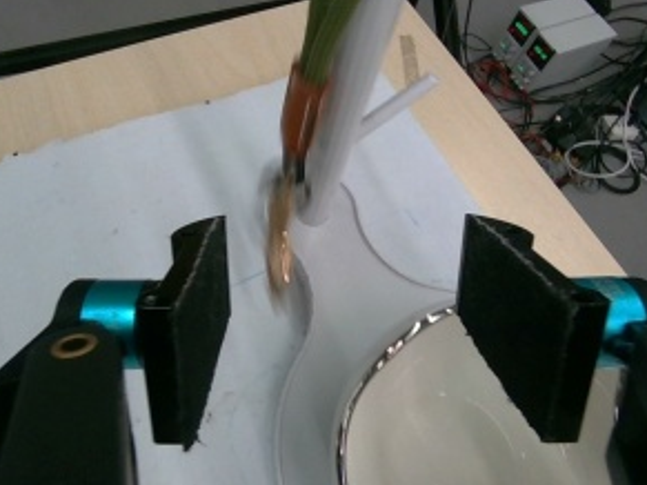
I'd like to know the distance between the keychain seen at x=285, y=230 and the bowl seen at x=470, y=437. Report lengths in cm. 14.6 centimetres
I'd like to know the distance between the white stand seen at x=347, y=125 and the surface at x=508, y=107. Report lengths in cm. 119.6 centimetres
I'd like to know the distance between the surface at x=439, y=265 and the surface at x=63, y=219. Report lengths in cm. 22.7 centimetres
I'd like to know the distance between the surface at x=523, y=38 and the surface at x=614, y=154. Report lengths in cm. 36.9 centimetres
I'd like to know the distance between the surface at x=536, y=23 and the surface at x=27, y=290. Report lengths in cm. 129.5 centimetres
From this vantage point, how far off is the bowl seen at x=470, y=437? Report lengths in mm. 247 millimetres
